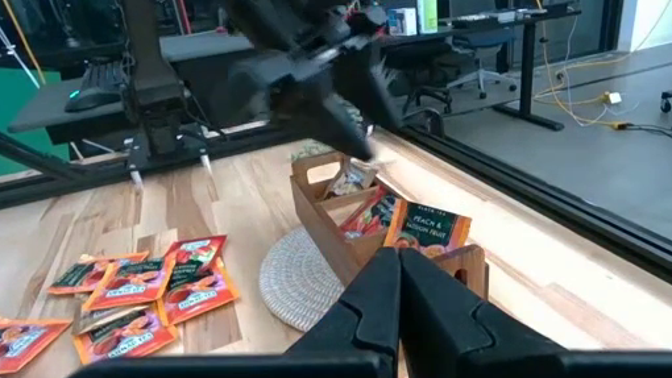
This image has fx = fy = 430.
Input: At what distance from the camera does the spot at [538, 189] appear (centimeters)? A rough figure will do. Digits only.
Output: 46
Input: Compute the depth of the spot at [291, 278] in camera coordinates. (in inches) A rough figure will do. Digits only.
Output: 15
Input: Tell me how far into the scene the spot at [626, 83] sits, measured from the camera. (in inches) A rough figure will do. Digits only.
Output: 146
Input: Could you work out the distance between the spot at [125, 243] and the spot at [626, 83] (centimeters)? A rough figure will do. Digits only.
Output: 446
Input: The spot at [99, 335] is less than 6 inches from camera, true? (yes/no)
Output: no
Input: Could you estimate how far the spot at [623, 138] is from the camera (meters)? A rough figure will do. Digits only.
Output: 2.68
